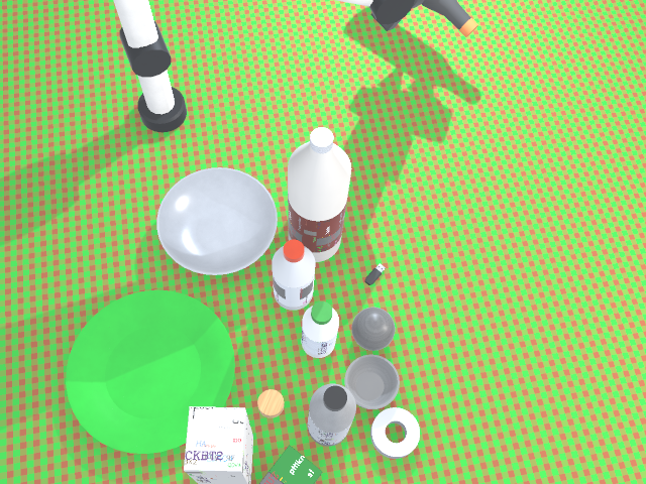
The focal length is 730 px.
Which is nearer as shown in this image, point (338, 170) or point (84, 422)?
point (338, 170)

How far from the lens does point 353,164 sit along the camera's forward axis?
1272mm

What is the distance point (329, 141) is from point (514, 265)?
0.45m

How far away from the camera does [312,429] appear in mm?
1014

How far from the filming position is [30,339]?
1.12 meters

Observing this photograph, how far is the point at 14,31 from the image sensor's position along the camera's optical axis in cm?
135.9

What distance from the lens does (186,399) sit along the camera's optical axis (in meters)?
1.09

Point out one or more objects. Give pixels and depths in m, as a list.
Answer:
- bottle [319, 330]: 1.022 m
- bowl [217, 221]: 1.212 m

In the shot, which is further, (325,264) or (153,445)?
(325,264)

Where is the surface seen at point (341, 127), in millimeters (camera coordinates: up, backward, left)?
(206, -1302, -34)

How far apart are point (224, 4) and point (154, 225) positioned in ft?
1.59

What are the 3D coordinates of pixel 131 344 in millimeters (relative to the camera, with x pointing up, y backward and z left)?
(-158, -1120, 294)

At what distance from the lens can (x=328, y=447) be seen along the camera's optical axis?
3.518 ft

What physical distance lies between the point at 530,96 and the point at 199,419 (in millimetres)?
866

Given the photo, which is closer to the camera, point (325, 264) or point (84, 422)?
point (84, 422)

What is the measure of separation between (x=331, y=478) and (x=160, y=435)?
256mm

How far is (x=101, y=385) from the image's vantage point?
1.09m

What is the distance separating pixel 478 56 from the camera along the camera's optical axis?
138.0cm
